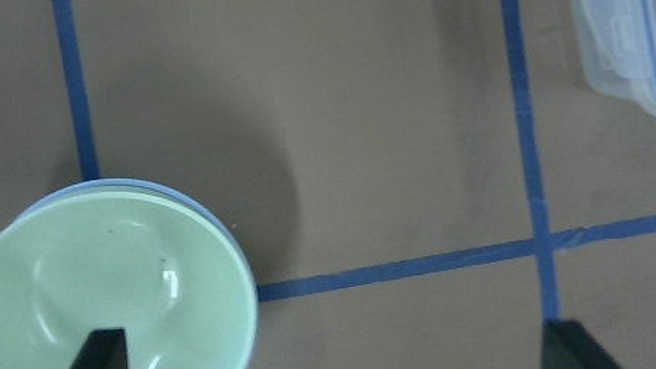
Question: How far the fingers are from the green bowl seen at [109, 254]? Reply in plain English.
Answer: The gap is 0.231m.

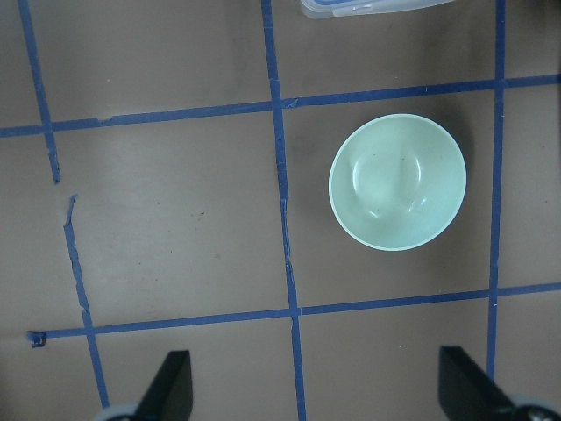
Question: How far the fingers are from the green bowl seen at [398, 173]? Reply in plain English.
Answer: The gap is 0.328m.

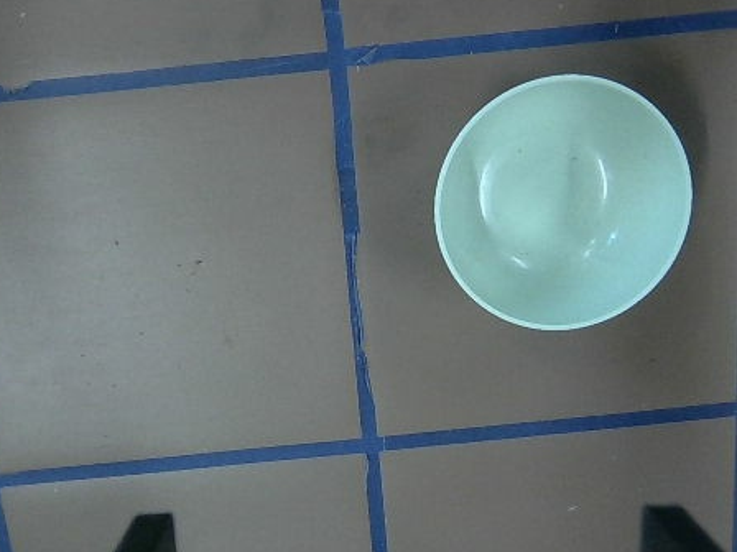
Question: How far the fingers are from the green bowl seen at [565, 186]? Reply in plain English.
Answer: The gap is 0.329m.

